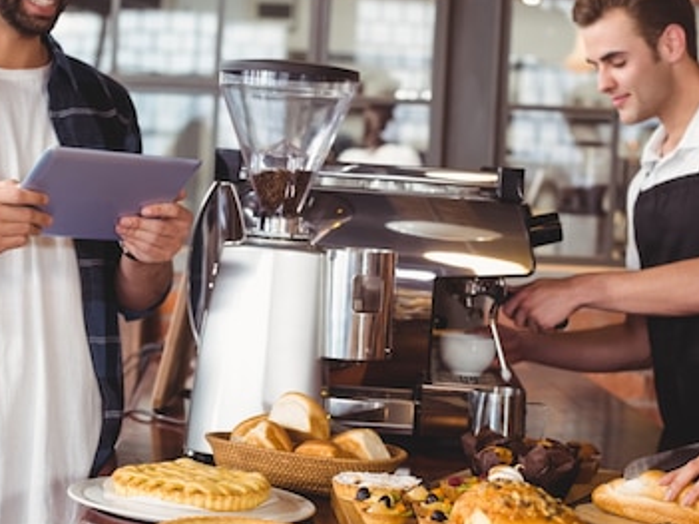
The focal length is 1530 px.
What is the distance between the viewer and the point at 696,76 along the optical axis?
2.99 m

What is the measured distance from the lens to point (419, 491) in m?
1.64

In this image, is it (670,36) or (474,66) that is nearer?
(670,36)

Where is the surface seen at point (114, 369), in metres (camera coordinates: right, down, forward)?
(-0.34, 0.16, 2.25)

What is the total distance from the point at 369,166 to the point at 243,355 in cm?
53

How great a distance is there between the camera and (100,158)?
6.38ft

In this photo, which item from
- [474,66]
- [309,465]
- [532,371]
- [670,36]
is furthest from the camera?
[474,66]

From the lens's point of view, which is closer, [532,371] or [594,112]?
[532,371]

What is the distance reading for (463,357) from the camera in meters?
2.34

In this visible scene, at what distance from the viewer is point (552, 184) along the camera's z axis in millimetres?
4520

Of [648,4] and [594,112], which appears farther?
[594,112]

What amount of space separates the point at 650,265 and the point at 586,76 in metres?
1.61

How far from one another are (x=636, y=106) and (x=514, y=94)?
1.53 m

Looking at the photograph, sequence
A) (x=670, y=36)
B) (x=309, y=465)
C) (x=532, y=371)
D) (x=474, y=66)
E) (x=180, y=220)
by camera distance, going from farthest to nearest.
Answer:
(x=474, y=66), (x=532, y=371), (x=670, y=36), (x=180, y=220), (x=309, y=465)

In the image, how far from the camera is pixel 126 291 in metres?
2.29

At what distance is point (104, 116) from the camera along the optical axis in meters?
2.35

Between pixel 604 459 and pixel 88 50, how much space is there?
270 cm

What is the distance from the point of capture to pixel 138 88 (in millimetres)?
4599

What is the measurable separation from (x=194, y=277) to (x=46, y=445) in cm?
36

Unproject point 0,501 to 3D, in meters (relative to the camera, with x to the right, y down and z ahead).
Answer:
(-0.48, 0.33, 2.14)

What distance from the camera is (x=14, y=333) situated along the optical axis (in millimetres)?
2167

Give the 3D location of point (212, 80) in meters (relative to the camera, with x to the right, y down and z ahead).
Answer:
(-0.41, -0.54, 4.57)

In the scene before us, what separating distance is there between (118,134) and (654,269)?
1000 mm
